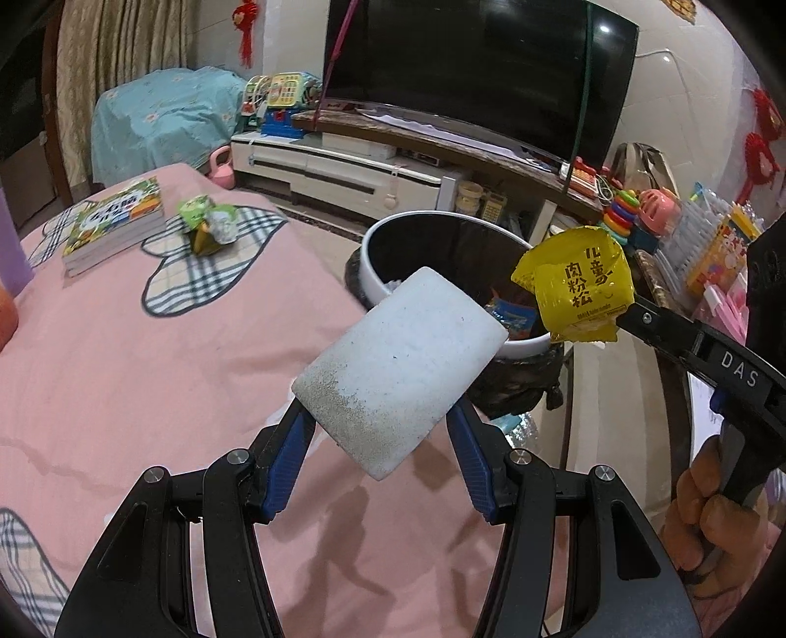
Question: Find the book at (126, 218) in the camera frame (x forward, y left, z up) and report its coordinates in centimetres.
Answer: (27.4, 32.5, 13.5)

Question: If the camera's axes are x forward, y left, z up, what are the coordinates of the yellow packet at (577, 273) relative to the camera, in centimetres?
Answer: (11.0, -8.7, 2.1)

